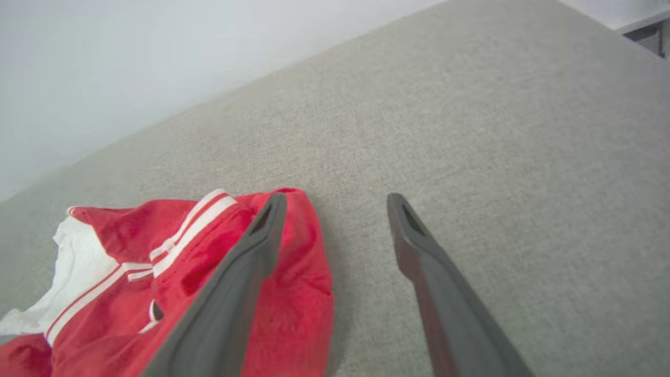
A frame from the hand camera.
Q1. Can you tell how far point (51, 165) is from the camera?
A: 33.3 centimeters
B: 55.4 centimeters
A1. B

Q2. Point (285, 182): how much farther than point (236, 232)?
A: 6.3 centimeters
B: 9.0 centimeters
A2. A

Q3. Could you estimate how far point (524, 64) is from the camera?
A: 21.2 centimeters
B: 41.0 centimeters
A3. A

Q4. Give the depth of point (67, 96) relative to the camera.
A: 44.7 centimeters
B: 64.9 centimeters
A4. A

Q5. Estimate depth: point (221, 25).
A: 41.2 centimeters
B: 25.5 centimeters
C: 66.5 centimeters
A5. A

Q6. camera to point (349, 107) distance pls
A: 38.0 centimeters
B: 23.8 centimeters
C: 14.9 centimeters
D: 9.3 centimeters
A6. B

